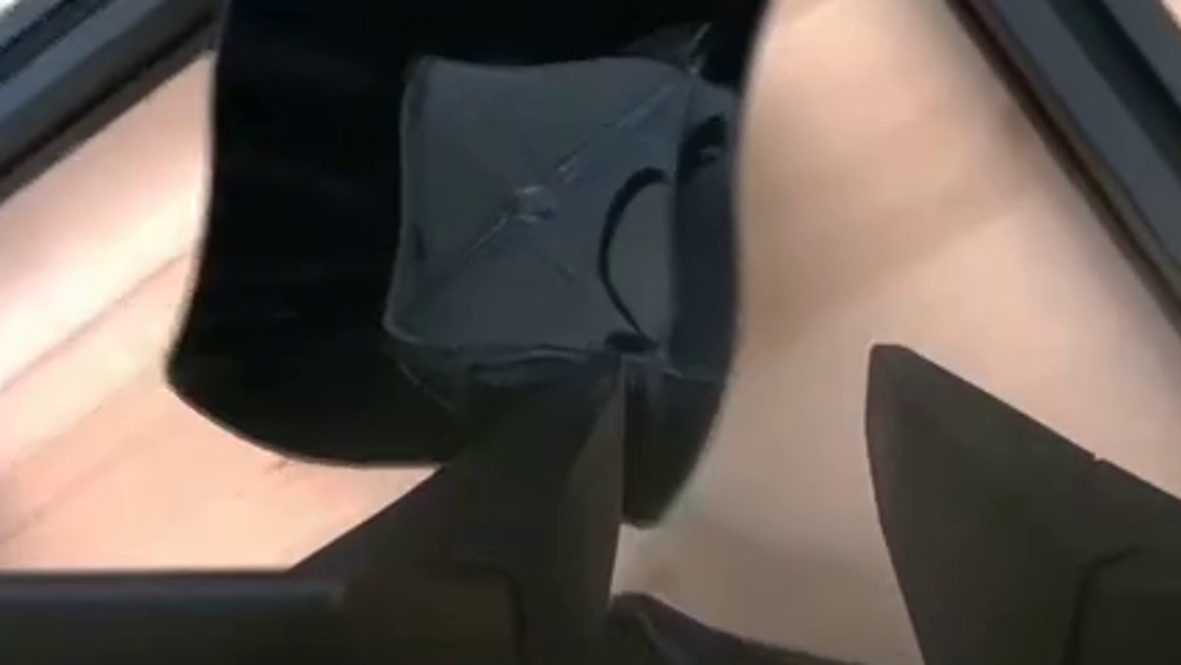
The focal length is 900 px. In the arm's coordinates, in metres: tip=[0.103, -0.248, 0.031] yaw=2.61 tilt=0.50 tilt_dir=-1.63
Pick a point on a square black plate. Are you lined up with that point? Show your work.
Square black plate: at (487, 175)
Going straight down, the gripper lands at: (792, 363)
Gap right in the image ≈ -0.055 m
Gap up in the image ≈ 0.033 m
Image right, in the arm's axes = (cos(yaw), sin(yaw)) = (cos(2.61), sin(2.61)) = (-0.862, 0.507)
Image up, in the arm's axes = (-sin(yaw), cos(yaw)) = (-0.507, -0.862)
Move = gap right × image right + gap up × image up = -0.055 × (-0.862, 0.507) + 0.033 × (-0.507, -0.862) = (0.031, -0.056) m
Goal = tip + move = (0.103, -0.248) + (0.031, -0.056) = (0.134, -0.304) m
Length of the move = √(0.031² + (-0.056)²) = 0.064 m
Lined up (within 0.02 m)? 0.064 ≥ 0.02, so no
